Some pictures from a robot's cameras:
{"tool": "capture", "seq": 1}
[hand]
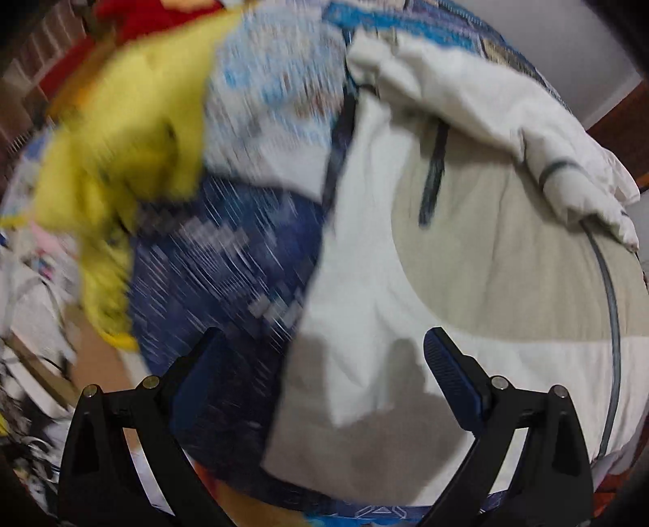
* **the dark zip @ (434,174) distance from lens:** 18.0 cm.
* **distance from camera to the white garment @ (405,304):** 15.4 cm.
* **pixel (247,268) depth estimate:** 12.6 cm.
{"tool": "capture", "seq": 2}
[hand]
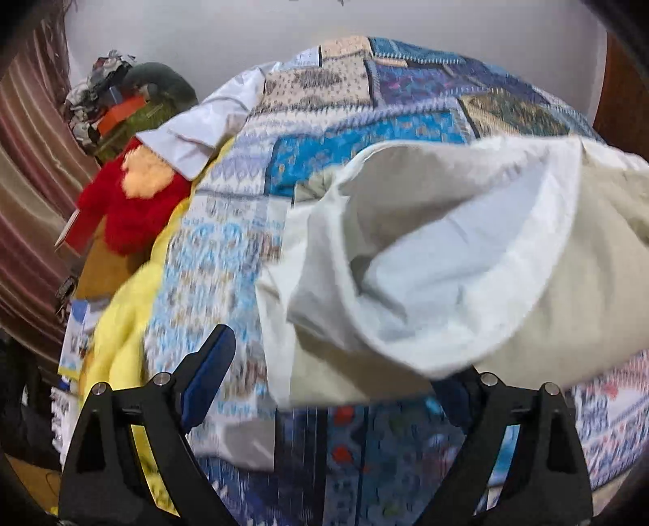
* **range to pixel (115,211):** 28.8 cm.
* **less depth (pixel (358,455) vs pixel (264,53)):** Pixel (358,455).
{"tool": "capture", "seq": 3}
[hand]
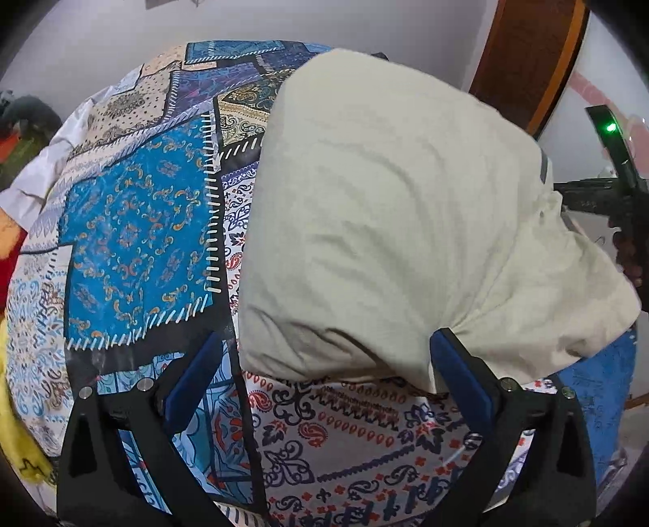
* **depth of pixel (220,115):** 26.2 cm.
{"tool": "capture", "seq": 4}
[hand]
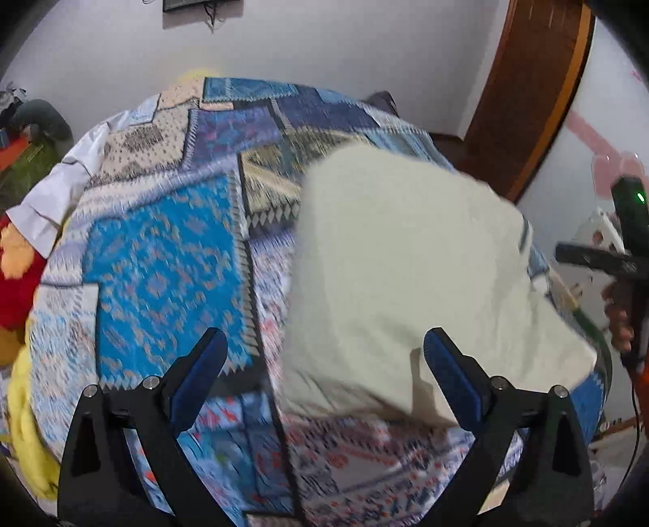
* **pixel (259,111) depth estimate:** 51.9 cm.
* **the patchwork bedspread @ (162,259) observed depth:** 27.9 cm.
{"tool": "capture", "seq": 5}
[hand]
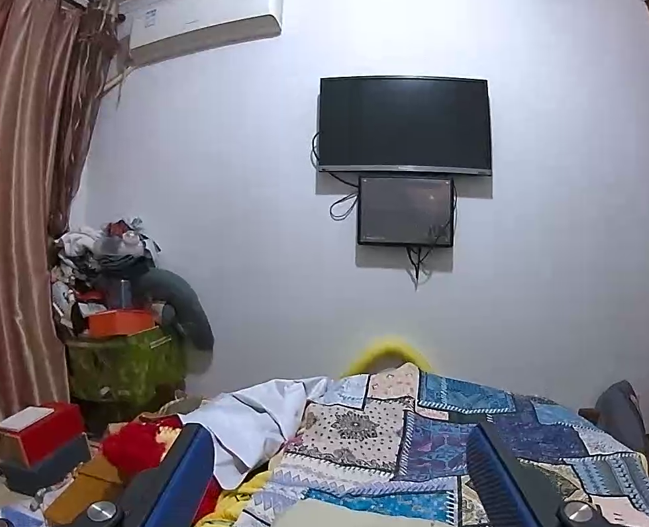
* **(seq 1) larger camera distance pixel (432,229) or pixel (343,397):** Pixel (432,229).
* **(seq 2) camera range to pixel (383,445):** 14.0 cm.
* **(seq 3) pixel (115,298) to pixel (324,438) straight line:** 24.3 cm.
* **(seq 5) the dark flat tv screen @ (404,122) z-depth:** 166.1 cm.
